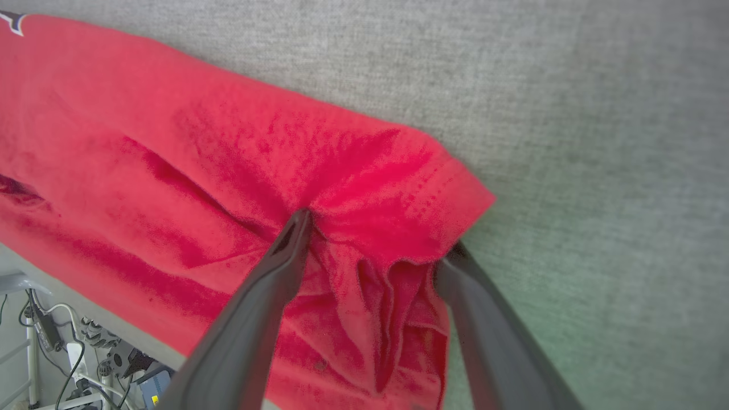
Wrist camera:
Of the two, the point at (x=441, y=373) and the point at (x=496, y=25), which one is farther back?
the point at (x=441, y=373)

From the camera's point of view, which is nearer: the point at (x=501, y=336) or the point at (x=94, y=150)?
the point at (x=501, y=336)

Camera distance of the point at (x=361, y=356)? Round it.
10 centimetres

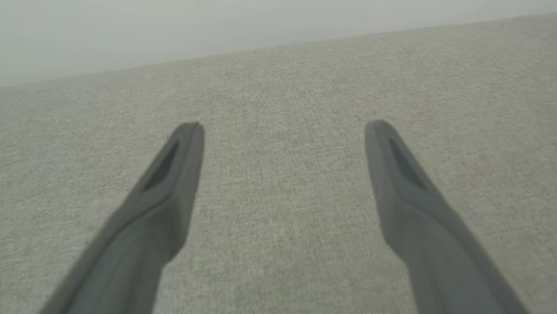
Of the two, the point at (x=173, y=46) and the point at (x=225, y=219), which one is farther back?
the point at (x=173, y=46)

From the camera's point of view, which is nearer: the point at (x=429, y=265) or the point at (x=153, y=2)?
the point at (x=429, y=265)

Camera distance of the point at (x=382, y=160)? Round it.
9 centimetres

